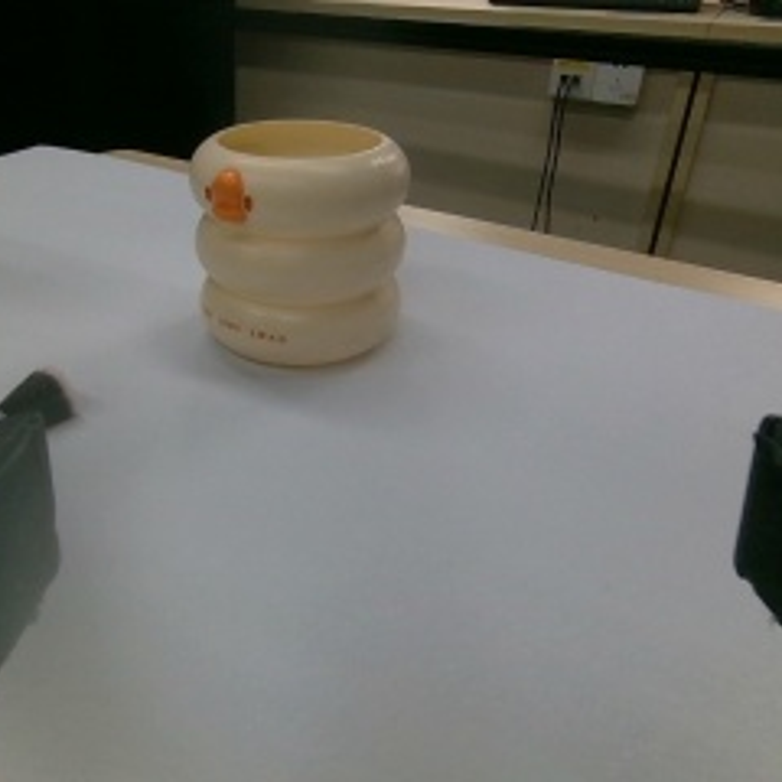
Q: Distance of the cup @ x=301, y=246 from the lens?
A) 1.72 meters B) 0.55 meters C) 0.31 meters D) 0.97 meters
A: C) 0.31 meters
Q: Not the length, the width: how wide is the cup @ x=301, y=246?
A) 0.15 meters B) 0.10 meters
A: B) 0.10 meters
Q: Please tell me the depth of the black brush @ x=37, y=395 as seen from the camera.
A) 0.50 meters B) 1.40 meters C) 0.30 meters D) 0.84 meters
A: C) 0.30 meters
